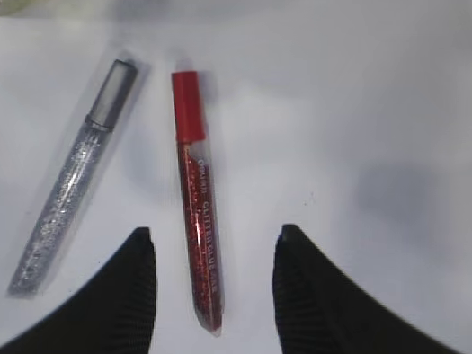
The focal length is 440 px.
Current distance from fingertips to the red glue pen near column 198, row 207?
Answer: 84 mm
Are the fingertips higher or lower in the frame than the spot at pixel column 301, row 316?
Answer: higher
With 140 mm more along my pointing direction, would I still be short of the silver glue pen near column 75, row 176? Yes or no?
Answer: no
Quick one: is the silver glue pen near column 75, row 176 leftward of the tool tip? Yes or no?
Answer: yes
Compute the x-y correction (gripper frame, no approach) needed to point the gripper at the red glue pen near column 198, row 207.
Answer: left 5 mm, down 38 mm
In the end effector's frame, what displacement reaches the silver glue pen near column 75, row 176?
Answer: left 62 mm, down 25 mm, forward 83 mm
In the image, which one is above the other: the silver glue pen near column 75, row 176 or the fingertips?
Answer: the silver glue pen near column 75, row 176
